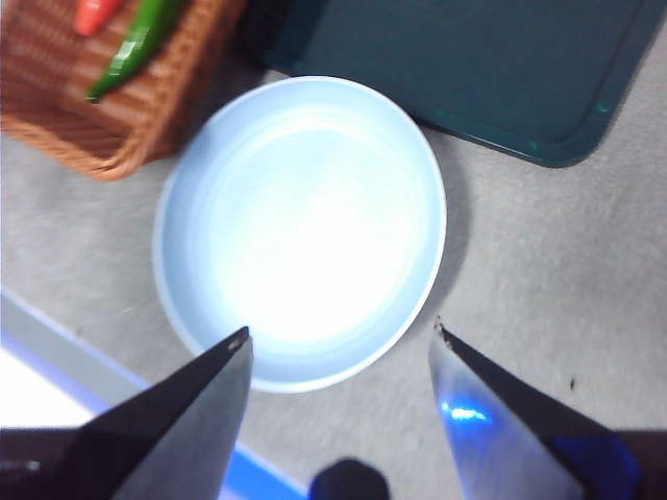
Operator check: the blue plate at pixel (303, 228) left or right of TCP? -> Left
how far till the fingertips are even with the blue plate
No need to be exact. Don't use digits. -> Twenty centimetres
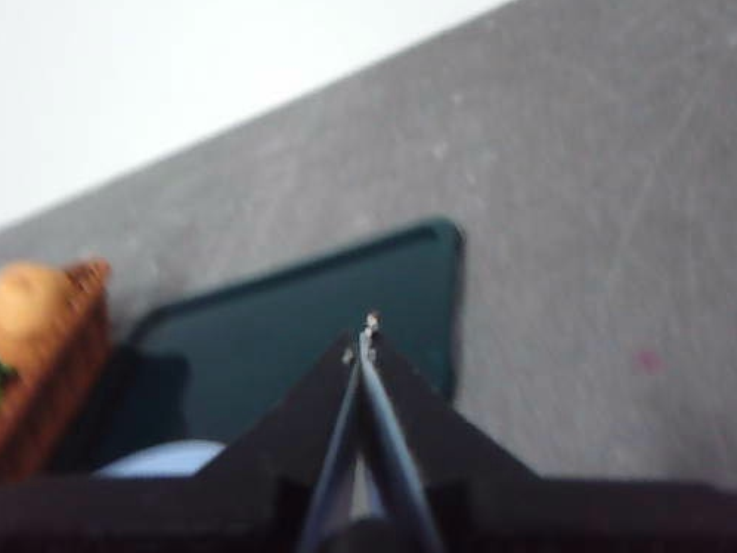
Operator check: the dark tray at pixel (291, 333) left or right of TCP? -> Left
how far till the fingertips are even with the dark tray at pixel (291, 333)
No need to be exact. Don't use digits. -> Twenty-five centimetres
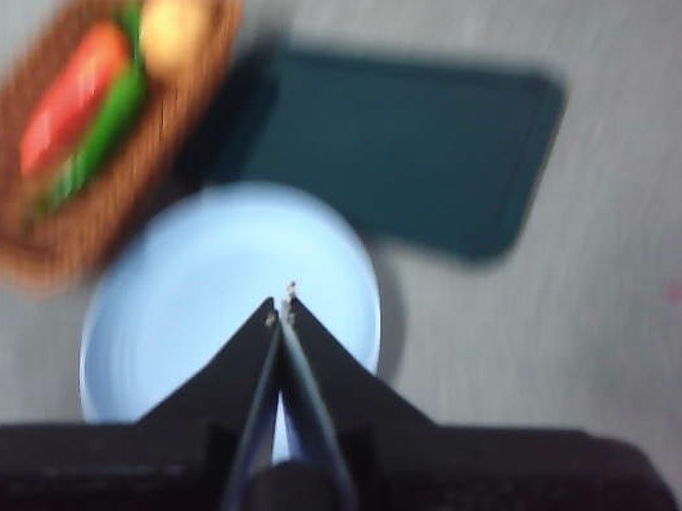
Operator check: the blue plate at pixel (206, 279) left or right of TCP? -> Left
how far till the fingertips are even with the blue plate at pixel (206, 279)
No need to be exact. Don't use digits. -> Twenty-six centimetres
